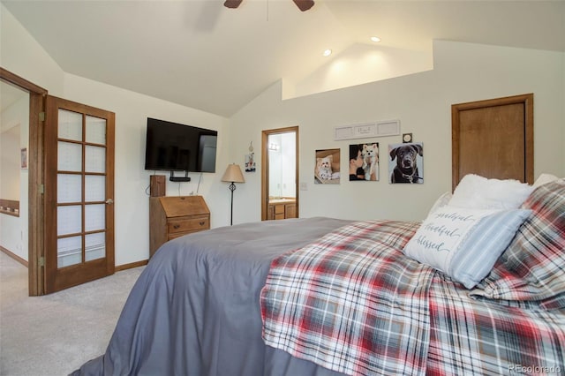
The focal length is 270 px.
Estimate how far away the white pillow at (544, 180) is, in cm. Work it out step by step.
Edges: (532, 186), (558, 177)
Real size ~ 12.7 cm
Size in pixels = sqrt((558 - 532)**2 + (186 - 177)**2) = 28 px
Depth = focal length * real size / size in pixels = 270 * 12.7 / 28 = 122.5 cm
